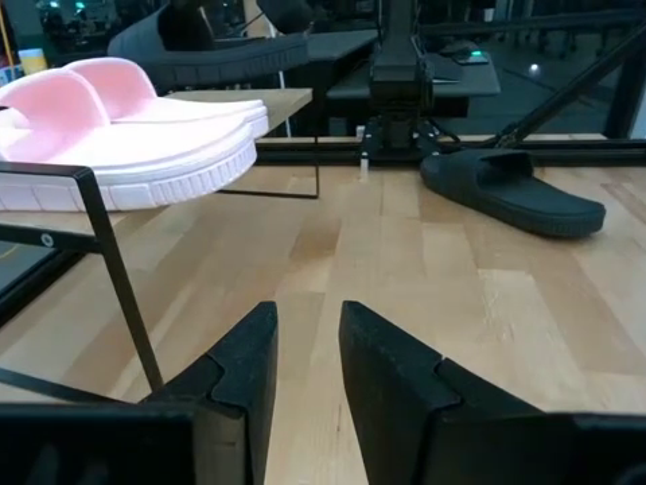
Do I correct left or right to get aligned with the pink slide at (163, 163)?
Left.
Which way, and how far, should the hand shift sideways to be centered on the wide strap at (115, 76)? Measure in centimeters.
13.9cm left.
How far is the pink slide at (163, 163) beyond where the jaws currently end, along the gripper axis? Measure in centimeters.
12.7cm.
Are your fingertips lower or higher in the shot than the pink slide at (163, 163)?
Lower.
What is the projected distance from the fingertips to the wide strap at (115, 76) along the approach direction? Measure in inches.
11.3in.
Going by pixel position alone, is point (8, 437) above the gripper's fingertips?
No.
